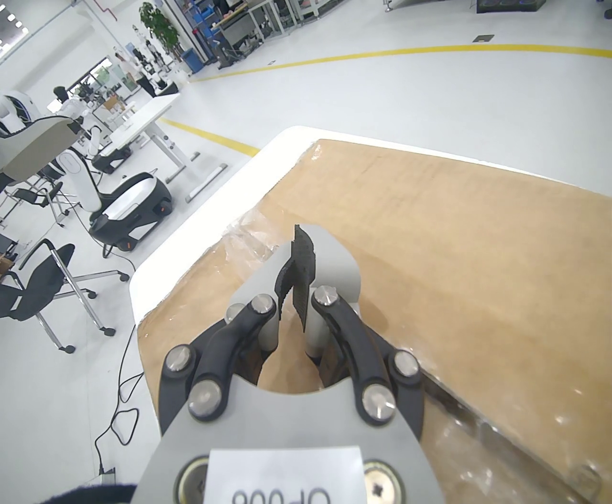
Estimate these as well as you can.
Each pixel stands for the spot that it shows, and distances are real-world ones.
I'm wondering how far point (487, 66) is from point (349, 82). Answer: 99 centimeters
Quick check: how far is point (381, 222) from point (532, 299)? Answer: 8 centimeters
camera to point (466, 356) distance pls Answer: 8 centimeters
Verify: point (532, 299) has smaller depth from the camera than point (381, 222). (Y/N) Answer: Y
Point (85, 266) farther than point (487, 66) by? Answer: 84 centimeters
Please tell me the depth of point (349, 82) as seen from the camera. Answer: 187 centimeters
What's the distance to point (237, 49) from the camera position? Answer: 401 centimeters
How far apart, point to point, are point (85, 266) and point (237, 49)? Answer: 434 centimeters
